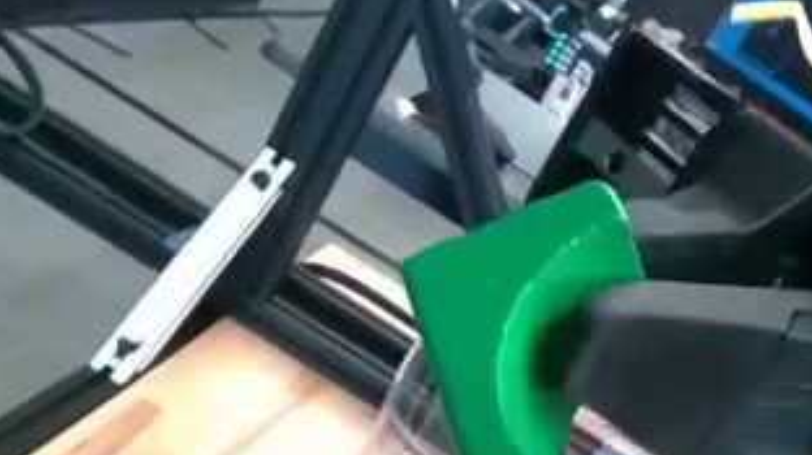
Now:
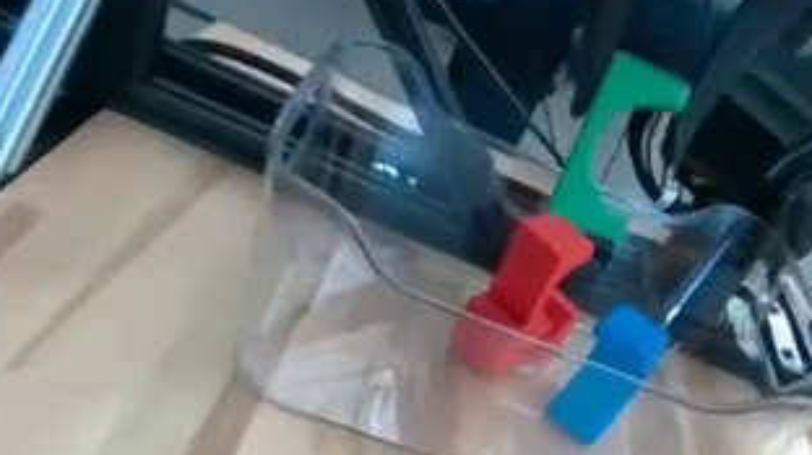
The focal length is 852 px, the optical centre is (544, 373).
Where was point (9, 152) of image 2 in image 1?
[146, 352]
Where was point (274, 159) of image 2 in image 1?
[387, 410]
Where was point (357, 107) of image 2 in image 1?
hidden
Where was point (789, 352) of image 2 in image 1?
out of view
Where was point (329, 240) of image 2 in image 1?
out of view
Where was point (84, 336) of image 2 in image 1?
out of view
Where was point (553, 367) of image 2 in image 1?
out of view
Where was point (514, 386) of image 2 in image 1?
out of view
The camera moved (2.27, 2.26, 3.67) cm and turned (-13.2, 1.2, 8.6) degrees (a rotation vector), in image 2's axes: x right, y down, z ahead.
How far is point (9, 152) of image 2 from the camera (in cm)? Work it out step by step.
In image 1: (146, 352)
Lens distortion: too large to triangulate
Estimated depth ~ 37.8 cm
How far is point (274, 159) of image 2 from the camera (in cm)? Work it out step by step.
In image 1: (387, 410)
Lens distortion: small
Without the rotation = (387, 410) rotated by (13.2, -1.2, -8.6) degrees = (359, 237)
Shift in x = 359 - 274 = 85 px
Pixels from centre = 359 - 544 = -185 px
Depth = (focal length * move right - pixels from centre * move ahead) / shift = (852 * 2.27 - (-185) * 3.67) / 85 = (1934.04 - (-678.95)) / 85 = 2612.99 / 85 = 30.7 cm
